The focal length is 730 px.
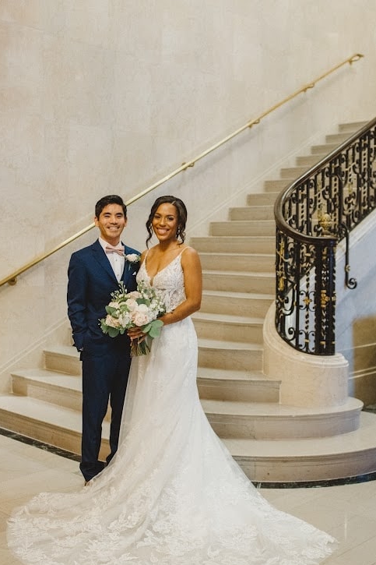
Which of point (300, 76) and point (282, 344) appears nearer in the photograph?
point (282, 344)

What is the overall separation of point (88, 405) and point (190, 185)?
14.6 ft

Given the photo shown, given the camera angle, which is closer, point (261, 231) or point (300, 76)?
point (261, 231)

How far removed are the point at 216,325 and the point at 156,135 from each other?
2.64m

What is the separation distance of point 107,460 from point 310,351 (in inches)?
72.6

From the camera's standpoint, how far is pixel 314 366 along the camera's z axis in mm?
5620

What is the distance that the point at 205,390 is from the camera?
576 centimetres

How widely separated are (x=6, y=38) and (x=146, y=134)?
194 centimetres

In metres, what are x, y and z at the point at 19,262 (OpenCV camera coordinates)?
(-1.61, -0.19, 6.93)

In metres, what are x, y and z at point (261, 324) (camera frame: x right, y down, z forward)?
(0.64, 0.37, 6.40)

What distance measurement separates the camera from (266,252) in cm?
797

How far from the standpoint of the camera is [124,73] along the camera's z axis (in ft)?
25.6

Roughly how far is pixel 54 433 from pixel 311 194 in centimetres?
493

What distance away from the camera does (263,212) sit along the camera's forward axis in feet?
28.6

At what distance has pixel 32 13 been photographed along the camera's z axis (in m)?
6.91

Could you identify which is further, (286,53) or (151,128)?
(286,53)

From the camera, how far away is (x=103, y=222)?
14.8 ft

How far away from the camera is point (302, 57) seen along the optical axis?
10079 mm

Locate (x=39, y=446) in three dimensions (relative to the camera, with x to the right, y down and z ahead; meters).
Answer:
(-1.18, 1.30, 5.82)

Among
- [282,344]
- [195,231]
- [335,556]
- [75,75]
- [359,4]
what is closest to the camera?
[335,556]

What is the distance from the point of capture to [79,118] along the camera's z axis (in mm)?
7387

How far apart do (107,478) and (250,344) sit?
2380 millimetres

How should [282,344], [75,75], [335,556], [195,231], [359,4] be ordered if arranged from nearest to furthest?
[335,556] → [282,344] → [75,75] → [195,231] → [359,4]
